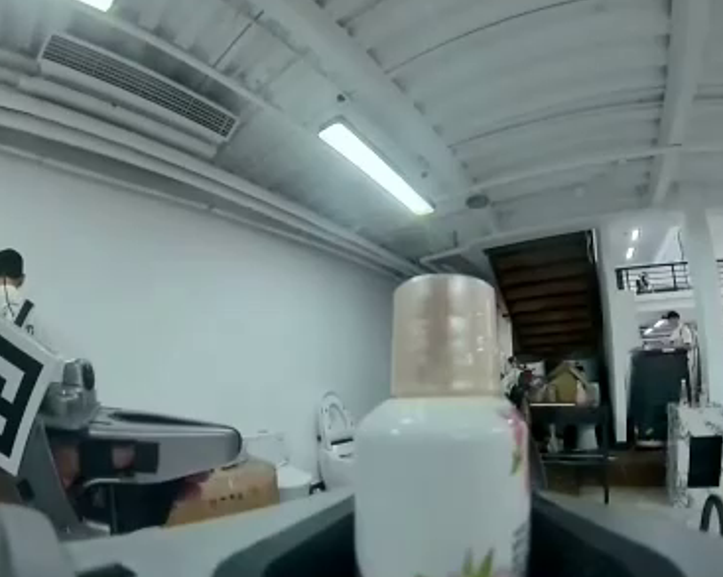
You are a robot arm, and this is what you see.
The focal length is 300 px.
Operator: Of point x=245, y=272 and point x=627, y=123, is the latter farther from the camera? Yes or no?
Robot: no
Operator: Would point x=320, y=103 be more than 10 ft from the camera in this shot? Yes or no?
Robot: no
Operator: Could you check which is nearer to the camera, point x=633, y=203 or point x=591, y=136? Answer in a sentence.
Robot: The closer one is point x=591, y=136.
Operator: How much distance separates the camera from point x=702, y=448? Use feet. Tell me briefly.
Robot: Depth: 3.3 ft.
